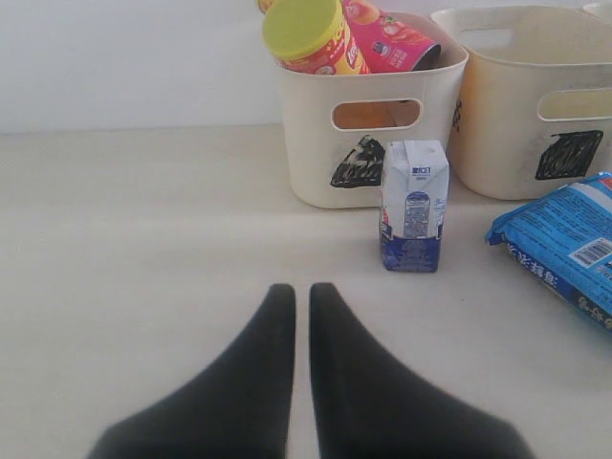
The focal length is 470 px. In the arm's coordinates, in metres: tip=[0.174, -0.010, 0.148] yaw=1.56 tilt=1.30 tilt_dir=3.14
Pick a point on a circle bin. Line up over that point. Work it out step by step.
Circle bin: at (335, 158)
Spot straight below the gripper: below the image
Error right in the image ≈ 0.025 m
Error up in the image ≈ 0.309 m
Image right, in the arm's axes = (cos(yaw), sin(yaw)) = (cos(1.56), sin(1.56)) = (0.011, 1.000)
Image up, in the arm's axes = (-sin(yaw), cos(yaw)) = (-1.000, 0.011)
Move = error right × image right + error up × image up = 0.025 × (0.011, 1.000) + 0.309 × (-1.000, 0.011) = (-0.309, 0.028) m
Target = tip + move = (0.174, -0.010) + (-0.309, 0.028) = (-0.135, 0.018) m
Distance to move = √((-0.309)² + 0.028²) = 0.310 m
Lined up to begin with (within 0.02 m)? 0.310 ≥ 0.02, so no
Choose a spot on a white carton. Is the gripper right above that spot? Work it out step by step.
White carton: at (415, 169)
Spot straight below the gripper: below the image
Error right in the image ≈ 0.078 m
Error up in the image ≈ 0.218 m
Image right, in the arm's axes = (cos(yaw), sin(yaw)) = (cos(1.56), sin(1.56)) = (0.011, 1.000)
Image up, in the arm's axes = (-sin(yaw), cos(yaw)) = (-1.000, 0.011)
Move = error right × image right + error up × image up = 0.078 × (0.011, 1.000) + 0.218 × (-1.000, 0.011) = (-0.217, 0.080) m
Target = tip + move = (0.174, -0.010) + (-0.217, 0.080) = (-0.043, 0.070) m
Distance to move = √((-0.217)² + 0.080²) = 0.231 m
Lined up (within 0.02 m)? 0.231 ≥ 0.02, so no
